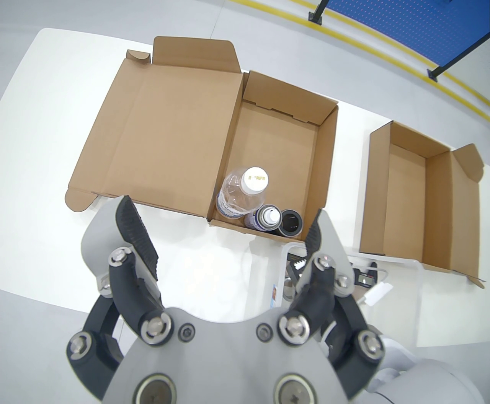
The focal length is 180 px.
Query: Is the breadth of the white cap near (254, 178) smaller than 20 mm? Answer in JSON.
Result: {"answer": false}
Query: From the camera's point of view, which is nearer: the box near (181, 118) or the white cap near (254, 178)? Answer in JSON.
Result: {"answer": "white cap"}
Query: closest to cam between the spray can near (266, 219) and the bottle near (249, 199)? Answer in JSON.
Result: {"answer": "bottle"}
